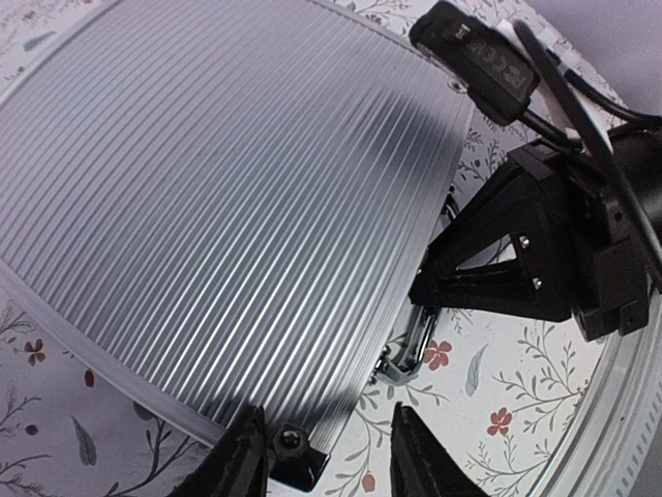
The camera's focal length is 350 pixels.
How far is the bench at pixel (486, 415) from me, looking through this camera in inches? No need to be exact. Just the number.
7
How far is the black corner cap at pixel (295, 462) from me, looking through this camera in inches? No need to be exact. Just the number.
4
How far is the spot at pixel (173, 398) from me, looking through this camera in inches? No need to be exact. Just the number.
4
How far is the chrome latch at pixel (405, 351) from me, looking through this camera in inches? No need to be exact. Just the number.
7
